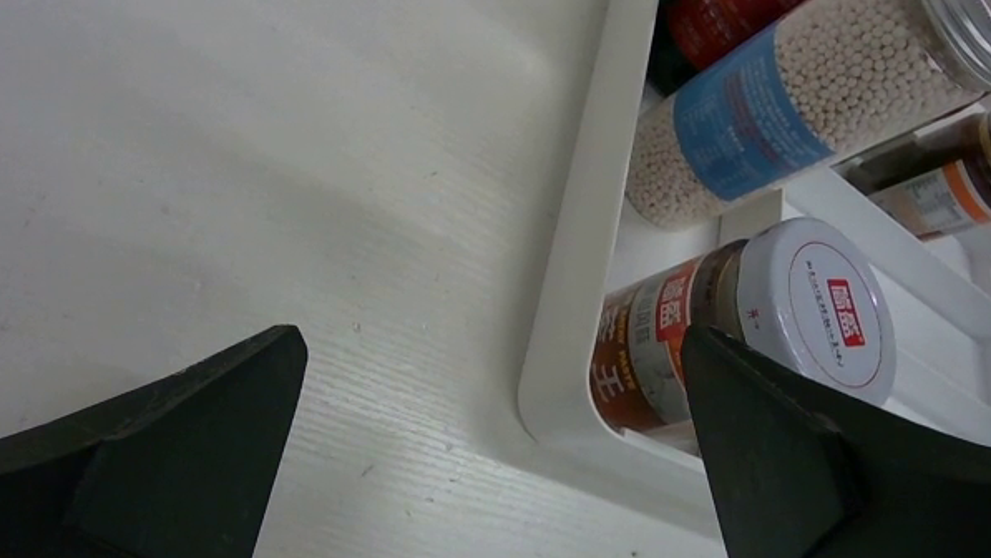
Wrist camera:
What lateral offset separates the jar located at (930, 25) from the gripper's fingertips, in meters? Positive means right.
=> +0.129
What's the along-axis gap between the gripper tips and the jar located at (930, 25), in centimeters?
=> 9.4
